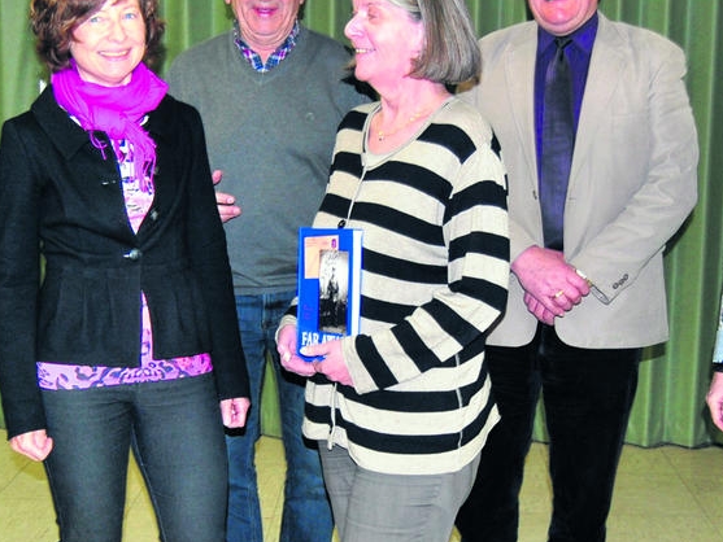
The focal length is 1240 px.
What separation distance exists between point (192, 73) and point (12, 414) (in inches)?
45.9

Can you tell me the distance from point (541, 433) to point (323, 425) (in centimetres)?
297

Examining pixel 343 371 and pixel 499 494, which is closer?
pixel 343 371

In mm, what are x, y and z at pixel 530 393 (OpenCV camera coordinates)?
(383, 279, 2800)

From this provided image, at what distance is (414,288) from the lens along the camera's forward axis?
2.00 metres

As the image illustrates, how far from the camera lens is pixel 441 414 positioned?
1981 mm

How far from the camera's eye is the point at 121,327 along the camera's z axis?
217cm

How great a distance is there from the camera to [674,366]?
4.87 metres

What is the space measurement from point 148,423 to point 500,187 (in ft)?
2.52

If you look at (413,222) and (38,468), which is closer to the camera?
(413,222)

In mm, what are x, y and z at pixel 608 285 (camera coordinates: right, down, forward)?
(537, 34, 2701)

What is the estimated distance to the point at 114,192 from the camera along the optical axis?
2183 mm

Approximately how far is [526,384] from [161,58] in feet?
3.53

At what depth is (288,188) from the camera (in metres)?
2.96

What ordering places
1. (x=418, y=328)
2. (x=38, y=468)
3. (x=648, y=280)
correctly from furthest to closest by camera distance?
(x=38, y=468) → (x=648, y=280) → (x=418, y=328)

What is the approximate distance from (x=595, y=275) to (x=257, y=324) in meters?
0.83

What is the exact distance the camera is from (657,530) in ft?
12.9

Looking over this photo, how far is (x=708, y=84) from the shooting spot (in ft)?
15.7

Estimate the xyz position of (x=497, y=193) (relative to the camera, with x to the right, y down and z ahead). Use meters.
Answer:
(0.22, -0.12, 1.99)

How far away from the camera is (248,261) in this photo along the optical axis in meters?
2.98

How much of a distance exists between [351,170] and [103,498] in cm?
73

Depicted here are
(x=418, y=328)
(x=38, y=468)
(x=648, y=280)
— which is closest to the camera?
(x=418, y=328)
